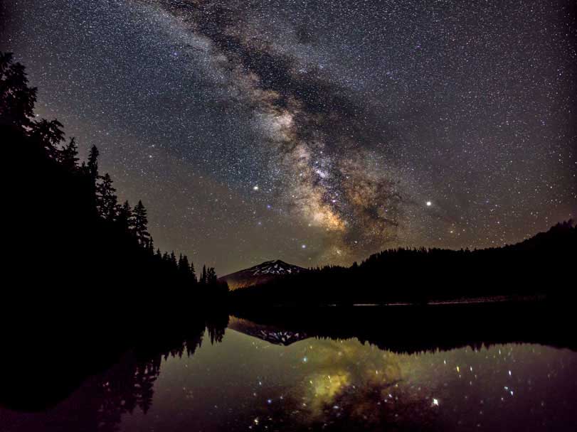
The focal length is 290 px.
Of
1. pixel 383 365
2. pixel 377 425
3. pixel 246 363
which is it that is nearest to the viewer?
pixel 377 425

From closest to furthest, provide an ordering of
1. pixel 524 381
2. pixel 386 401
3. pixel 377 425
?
pixel 377 425 → pixel 386 401 → pixel 524 381

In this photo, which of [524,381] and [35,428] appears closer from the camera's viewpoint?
[35,428]

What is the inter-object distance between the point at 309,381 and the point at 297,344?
366 inches

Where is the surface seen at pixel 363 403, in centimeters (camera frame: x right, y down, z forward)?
(171, 427, 666)

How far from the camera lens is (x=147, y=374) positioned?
1059cm

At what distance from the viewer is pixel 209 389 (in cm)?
897

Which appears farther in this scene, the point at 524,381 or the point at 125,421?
the point at 524,381

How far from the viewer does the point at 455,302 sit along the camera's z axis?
79.9m

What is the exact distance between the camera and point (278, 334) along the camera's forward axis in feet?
78.6

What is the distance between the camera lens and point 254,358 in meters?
14.1

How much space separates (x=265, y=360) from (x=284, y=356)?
1075 millimetres

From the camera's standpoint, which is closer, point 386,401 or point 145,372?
point 386,401

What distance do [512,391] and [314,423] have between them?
17.4 feet

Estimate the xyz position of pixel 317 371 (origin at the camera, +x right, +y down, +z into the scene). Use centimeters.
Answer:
(102, 544, 1030)

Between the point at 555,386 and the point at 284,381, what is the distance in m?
7.19

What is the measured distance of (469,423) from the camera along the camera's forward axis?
546cm

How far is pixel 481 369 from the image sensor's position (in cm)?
945

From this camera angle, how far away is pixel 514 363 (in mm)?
10078

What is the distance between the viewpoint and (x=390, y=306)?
77125 millimetres

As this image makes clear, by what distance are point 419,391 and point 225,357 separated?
9904mm

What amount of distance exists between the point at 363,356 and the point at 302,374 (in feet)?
12.4

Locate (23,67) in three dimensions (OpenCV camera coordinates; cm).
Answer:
(-3182, -1787, 3525)
